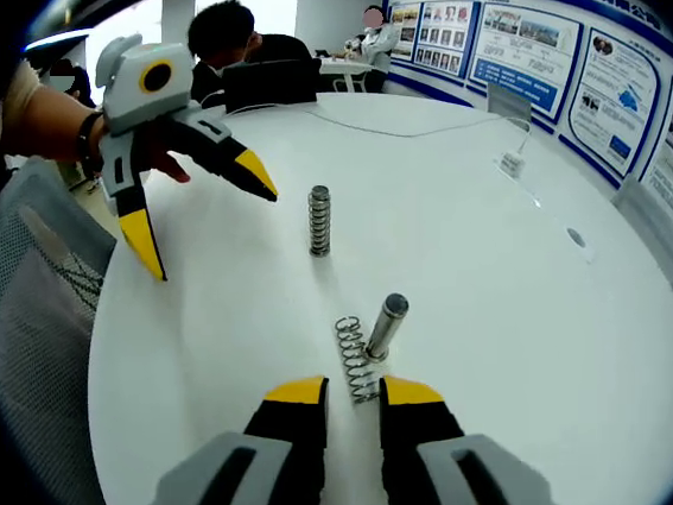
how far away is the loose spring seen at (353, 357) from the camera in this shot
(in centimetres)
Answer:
Roughly 14.1 cm.
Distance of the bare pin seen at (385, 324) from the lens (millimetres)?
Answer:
Roughly 109 mm.
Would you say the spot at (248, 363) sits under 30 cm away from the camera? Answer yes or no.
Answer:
Yes.
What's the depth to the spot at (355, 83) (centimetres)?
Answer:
Roughly 187.3 cm.
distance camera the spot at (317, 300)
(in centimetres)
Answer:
Roughly 17.0 cm.
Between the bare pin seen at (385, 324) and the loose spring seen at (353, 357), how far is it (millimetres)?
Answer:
Roughly 46 mm.
